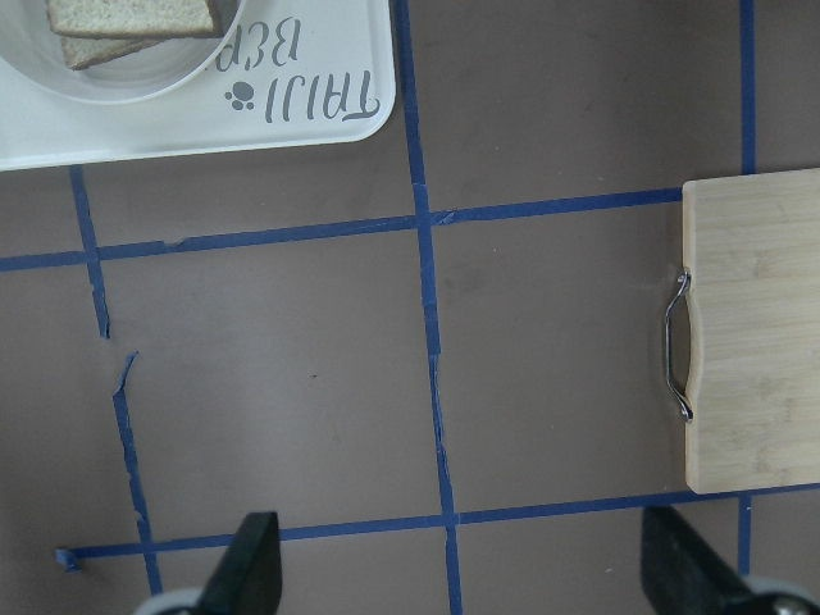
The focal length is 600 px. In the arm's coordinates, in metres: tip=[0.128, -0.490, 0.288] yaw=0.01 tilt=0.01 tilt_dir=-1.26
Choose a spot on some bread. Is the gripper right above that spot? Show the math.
Bread: at (74, 18)
Spot straight below the gripper: (428, 338)
Gap right in the image ≈ -0.221 m
Gap up in the image ≈ 0.218 m
Image right, in the arm's axes = (cos(yaw), sin(yaw)) = (cos(0.01), sin(0.01)) = (1.000, 0.010)
Image up, in the arm's axes = (-sin(yaw), cos(yaw)) = (-0.010, 1.000)
Move = gap right × image right + gap up × image up = -0.221 × (1.000, 0.010) + 0.218 × (-0.010, 1.000) = (-0.223, 0.216) m
New position = tip + move = (0.128, -0.490) + (-0.223, 0.216) = (-0.095, -0.274) m
Length of the move = √((-0.223)² + 0.216²) = 0.310 m
Lined up (within 0.02 m)? 0.310 ≥ 0.02, so no
